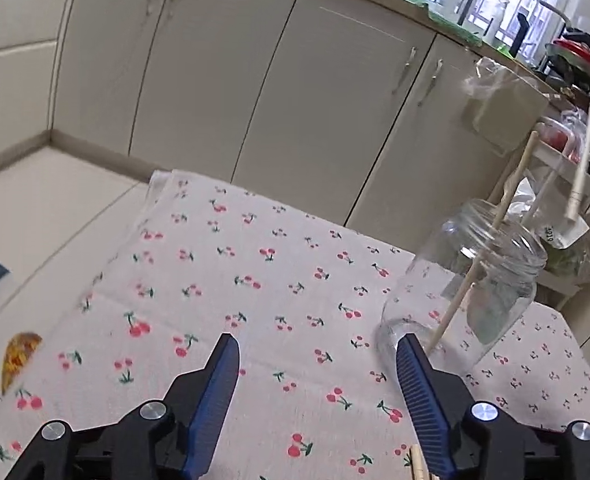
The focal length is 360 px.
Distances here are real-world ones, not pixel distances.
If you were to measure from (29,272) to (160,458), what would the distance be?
0.83 metres

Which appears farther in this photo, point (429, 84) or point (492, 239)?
point (429, 84)

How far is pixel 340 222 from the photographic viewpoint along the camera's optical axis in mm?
1093

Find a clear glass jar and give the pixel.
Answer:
(485, 280)

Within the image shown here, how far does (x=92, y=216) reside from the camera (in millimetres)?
885

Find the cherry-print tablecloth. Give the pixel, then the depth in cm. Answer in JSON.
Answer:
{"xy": [259, 280], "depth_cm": 25.5}

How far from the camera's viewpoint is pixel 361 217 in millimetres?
1070

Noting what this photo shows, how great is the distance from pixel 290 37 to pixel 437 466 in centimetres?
96.4

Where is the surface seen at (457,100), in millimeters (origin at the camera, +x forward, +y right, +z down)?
(830, 429, -378)

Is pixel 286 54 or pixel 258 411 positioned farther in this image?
pixel 286 54

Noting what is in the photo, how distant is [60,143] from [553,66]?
6.398 ft

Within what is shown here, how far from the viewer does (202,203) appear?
305 mm

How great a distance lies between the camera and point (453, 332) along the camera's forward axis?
197mm

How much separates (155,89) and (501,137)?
97.4cm

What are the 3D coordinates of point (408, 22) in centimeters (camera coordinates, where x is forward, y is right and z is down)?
(76.2, 28.4, -56.5)

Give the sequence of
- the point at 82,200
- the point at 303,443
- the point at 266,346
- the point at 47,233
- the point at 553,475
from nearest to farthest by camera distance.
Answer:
the point at 553,475
the point at 303,443
the point at 266,346
the point at 47,233
the point at 82,200

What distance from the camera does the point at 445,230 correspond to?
205 mm

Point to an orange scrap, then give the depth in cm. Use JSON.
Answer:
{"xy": [18, 358], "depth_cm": 41.9}

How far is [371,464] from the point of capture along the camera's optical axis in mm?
161

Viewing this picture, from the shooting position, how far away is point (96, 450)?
63mm
